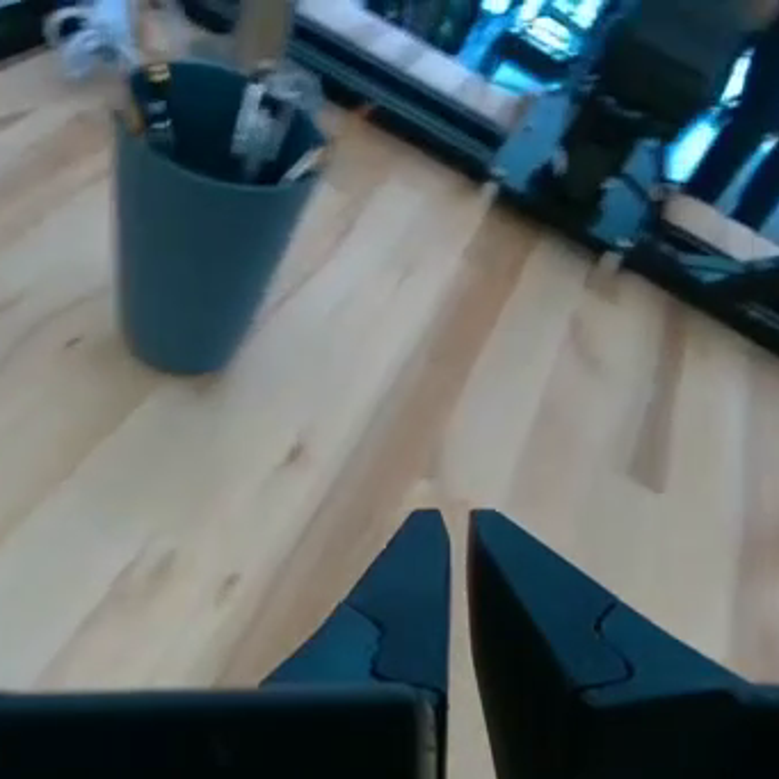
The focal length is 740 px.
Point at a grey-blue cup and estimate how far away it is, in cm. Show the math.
Location: (206, 225)
Opposite edges: (115, 182), (280, 259)
Span in pixels = √((280 - 115)² + (259 - 182)²) = 182 px
Physical span ≈ 7.0 cm
Distance from the camera = focal length × physical span / span in pixels = 740 × 7.0 / 182 = 28.5 cm
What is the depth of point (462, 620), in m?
0.091
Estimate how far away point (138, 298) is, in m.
0.324
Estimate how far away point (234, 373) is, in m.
0.375
